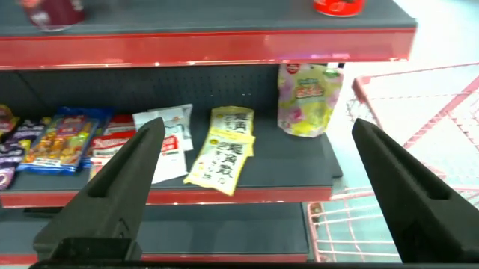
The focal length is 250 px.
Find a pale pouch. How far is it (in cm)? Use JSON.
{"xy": [308, 97], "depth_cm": 66.8}
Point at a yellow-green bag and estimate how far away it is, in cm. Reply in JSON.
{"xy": [224, 149], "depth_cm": 67.5}
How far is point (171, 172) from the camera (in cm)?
64.0
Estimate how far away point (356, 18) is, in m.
0.316
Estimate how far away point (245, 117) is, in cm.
75.7
